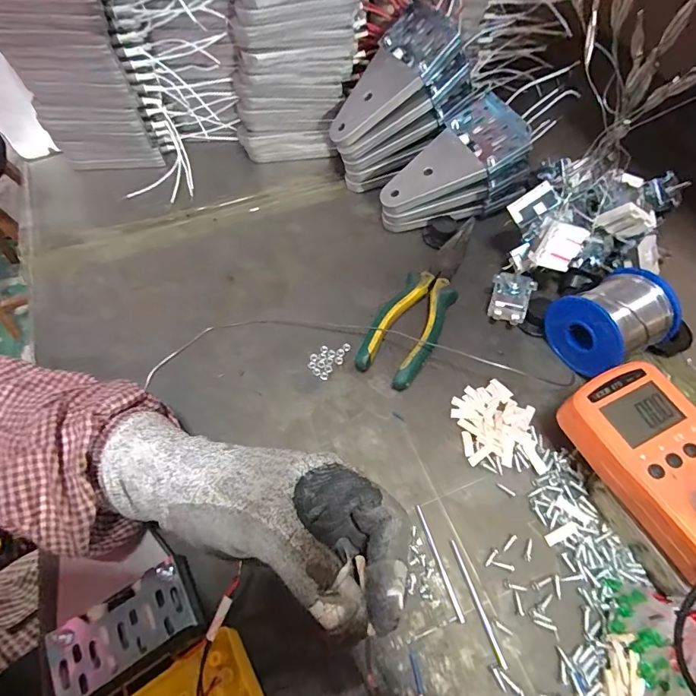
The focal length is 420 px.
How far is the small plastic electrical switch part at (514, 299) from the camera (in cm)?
36.4
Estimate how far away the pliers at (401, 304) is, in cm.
37.3
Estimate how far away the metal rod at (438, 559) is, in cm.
27.9
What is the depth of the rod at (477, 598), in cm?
26.7
